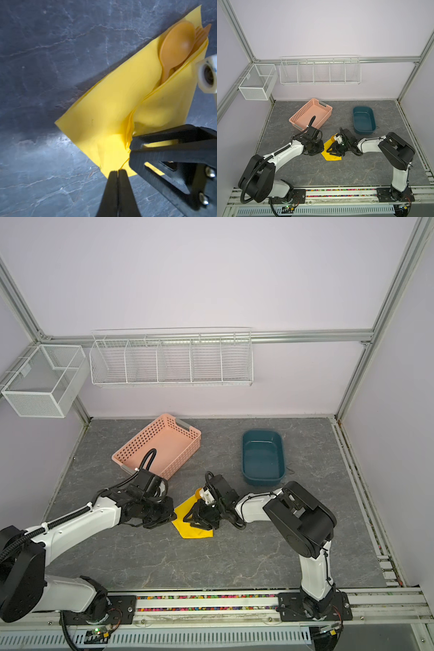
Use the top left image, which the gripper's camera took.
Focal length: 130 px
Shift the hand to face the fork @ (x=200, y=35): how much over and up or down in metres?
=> right: 0.103 and up: 0.089
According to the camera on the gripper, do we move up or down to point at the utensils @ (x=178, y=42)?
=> up
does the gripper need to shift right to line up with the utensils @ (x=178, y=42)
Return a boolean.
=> True
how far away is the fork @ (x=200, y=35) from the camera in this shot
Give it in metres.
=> 0.152
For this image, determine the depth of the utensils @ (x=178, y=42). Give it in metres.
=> 0.139
